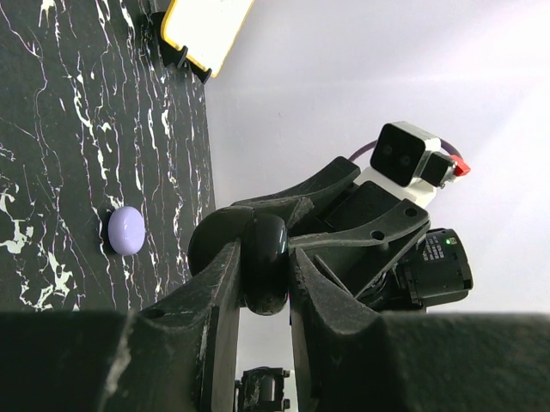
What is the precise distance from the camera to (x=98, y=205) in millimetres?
312

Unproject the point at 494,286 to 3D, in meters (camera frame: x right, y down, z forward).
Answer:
(0.496, 0.172, 0.733)

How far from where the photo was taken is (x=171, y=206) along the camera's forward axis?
49.4 cm

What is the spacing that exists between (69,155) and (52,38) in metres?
0.09

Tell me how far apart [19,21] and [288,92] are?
563 millimetres

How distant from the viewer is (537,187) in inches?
27.24

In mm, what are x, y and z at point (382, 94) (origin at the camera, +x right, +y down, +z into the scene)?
(242, -242, 714)

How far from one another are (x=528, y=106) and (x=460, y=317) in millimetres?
840

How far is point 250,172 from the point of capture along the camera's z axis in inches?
30.31

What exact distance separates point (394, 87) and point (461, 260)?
1.738 ft

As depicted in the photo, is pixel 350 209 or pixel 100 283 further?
pixel 100 283

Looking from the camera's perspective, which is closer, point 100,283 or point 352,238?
point 352,238

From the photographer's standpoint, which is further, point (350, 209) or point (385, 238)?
point (350, 209)

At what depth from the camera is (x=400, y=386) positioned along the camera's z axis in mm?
31

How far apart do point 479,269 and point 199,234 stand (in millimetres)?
763

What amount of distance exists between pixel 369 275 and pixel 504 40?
2.310 feet

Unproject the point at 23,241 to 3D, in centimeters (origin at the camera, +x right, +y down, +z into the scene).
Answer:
(-16.5, 2.2, 22.4)

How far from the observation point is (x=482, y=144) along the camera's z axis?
0.69m

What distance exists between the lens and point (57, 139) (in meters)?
0.26

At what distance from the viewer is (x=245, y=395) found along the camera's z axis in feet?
1.80

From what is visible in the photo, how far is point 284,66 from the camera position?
729mm

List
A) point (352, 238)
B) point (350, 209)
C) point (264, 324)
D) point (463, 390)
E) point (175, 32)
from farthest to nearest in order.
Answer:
1. point (264, 324)
2. point (175, 32)
3. point (350, 209)
4. point (352, 238)
5. point (463, 390)

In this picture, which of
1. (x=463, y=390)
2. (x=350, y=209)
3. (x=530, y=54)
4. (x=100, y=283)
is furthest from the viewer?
(x=530, y=54)
